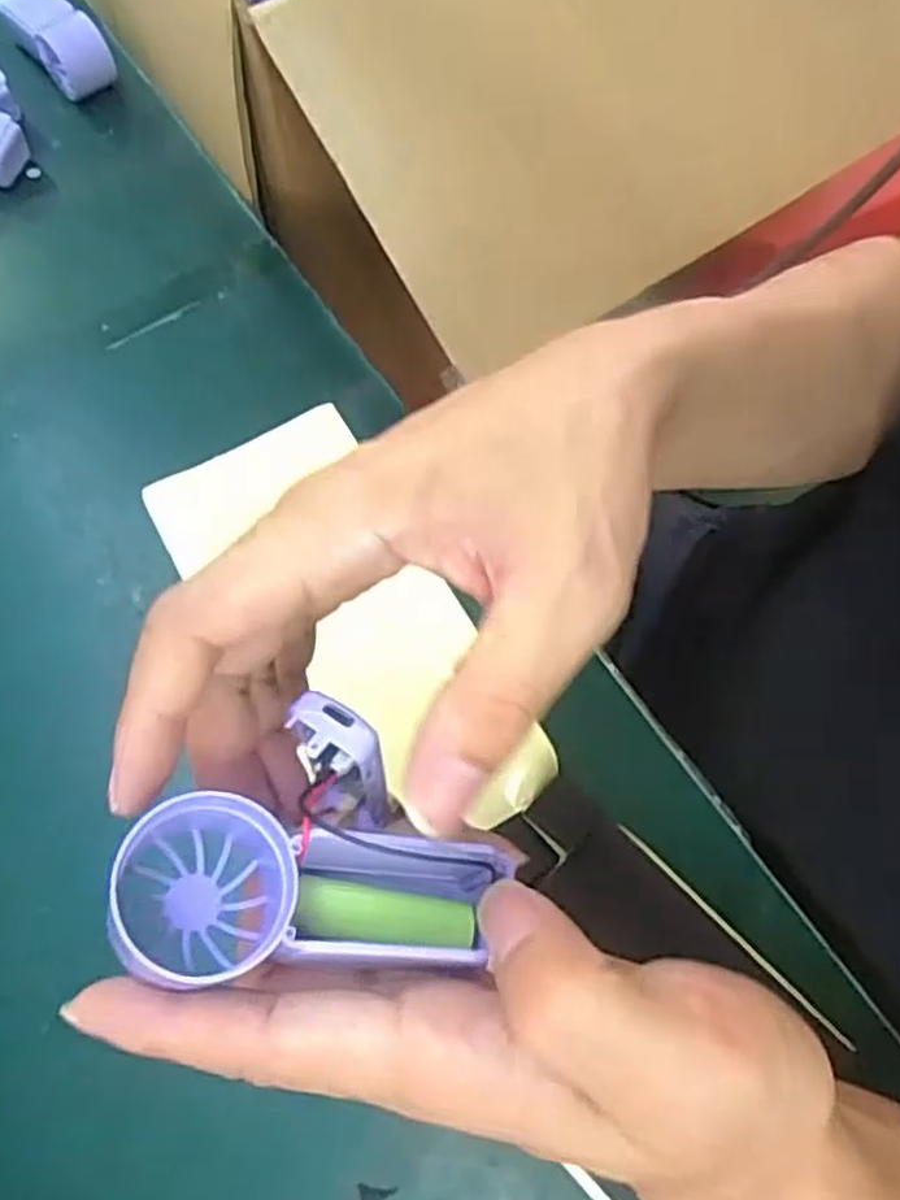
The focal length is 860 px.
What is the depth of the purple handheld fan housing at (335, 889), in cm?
20.4
